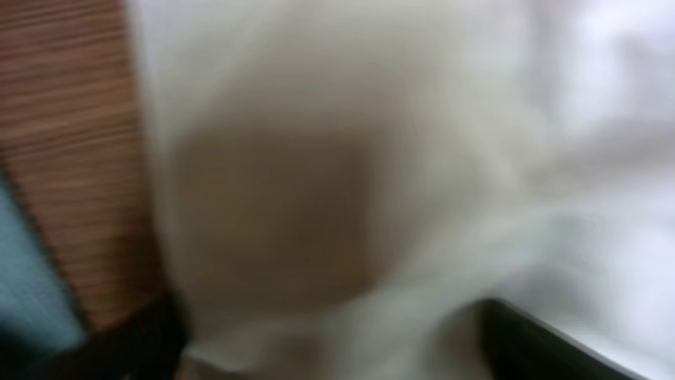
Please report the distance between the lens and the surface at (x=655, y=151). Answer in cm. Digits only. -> 9.4
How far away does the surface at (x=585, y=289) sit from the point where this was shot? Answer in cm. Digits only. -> 9.8
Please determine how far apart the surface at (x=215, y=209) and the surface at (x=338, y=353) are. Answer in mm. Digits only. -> 58
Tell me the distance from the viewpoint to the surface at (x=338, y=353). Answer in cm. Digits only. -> 10.6
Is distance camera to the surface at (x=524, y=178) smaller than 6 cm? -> No.
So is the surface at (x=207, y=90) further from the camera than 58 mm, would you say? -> Yes.
